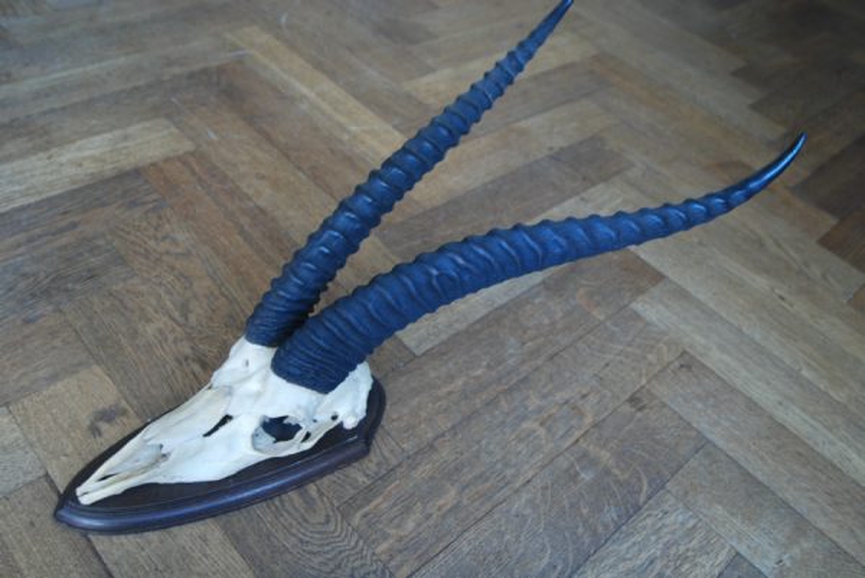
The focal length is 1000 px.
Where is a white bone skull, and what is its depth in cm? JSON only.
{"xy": [228, 425], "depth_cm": 85.9}
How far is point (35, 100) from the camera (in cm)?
127.5
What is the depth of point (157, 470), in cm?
87.2
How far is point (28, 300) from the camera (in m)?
1.041
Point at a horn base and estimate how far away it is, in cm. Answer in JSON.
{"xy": [216, 492], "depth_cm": 89.1}
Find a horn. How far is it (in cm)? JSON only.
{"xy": [483, 268], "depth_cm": 74.2}
